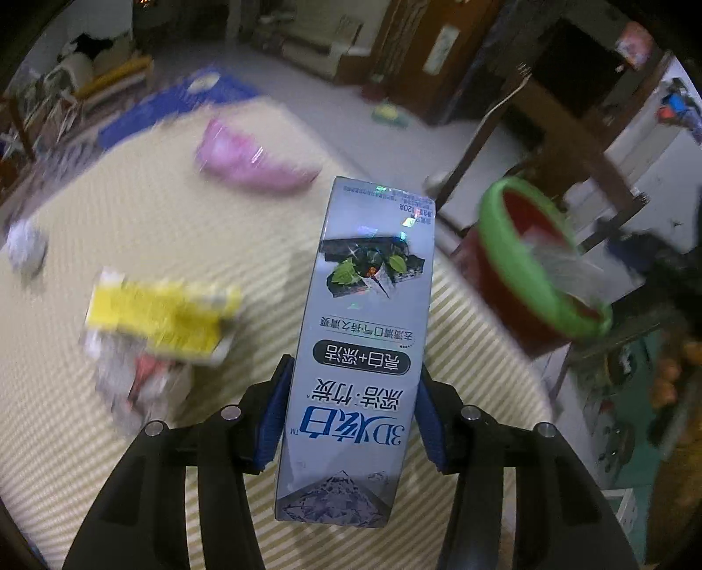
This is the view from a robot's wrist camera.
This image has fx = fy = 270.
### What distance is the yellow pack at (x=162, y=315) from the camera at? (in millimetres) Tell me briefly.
The yellow pack at (x=162, y=315) sits 136 millimetres from the camera.

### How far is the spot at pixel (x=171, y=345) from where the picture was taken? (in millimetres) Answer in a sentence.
Looking through the camera, the spot at pixel (x=171, y=345) is about 130 millimetres away.

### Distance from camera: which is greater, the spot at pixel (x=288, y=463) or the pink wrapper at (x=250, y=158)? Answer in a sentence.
Measured from the camera, the farther of the spot at pixel (x=288, y=463) and the pink wrapper at (x=250, y=158) is the pink wrapper at (x=250, y=158).

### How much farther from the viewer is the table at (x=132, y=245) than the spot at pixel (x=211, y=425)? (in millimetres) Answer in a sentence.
The offset in depth of the table at (x=132, y=245) relative to the spot at pixel (x=211, y=425) is 123 millimetres.

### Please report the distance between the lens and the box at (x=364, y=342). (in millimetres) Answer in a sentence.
In this image, the depth of the box at (x=364, y=342) is roughly 98 millimetres.

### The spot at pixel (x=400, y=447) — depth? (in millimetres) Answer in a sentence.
The depth at the spot at pixel (x=400, y=447) is 88 millimetres.

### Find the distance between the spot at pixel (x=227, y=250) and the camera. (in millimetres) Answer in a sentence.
Judging by eye, the spot at pixel (x=227, y=250) is 214 millimetres from the camera.

